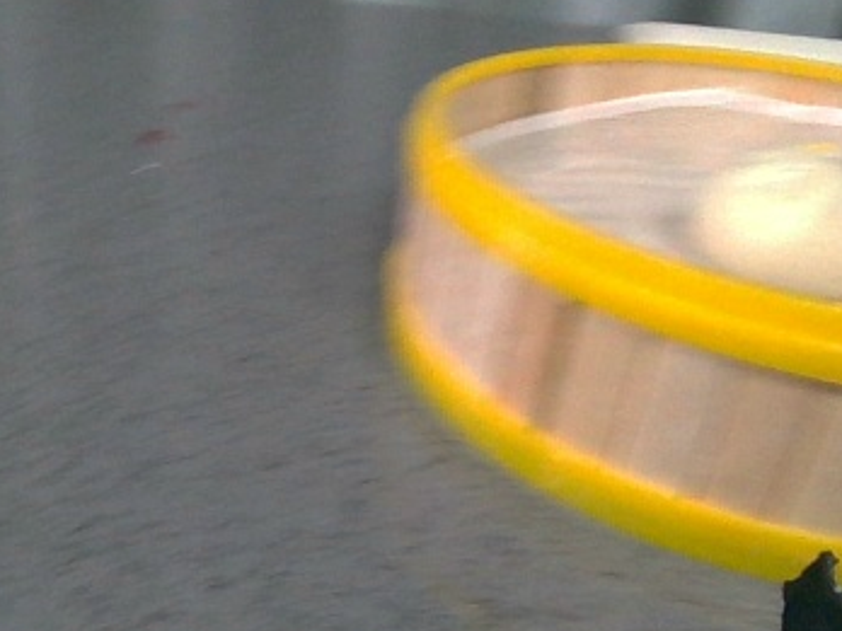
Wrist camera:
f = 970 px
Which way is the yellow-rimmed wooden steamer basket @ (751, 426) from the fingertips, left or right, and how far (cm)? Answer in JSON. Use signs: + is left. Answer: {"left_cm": -8.6}
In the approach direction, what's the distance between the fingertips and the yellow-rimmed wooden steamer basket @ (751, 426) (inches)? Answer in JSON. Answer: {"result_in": 3.6}
